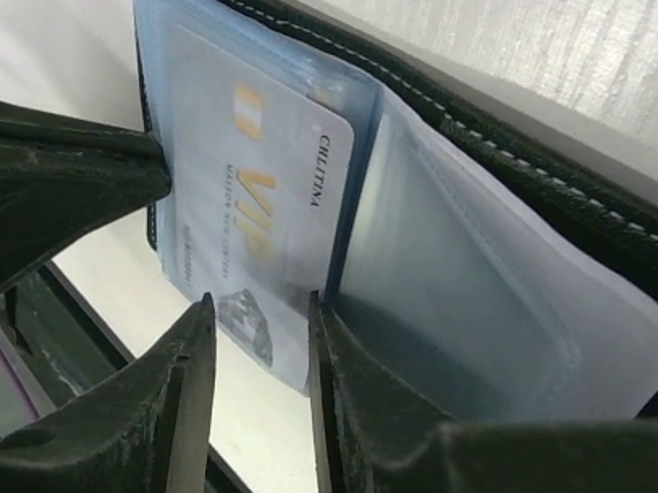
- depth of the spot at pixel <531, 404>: 12 cm.
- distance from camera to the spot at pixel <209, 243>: 17 cm.
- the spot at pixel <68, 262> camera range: 30 cm.
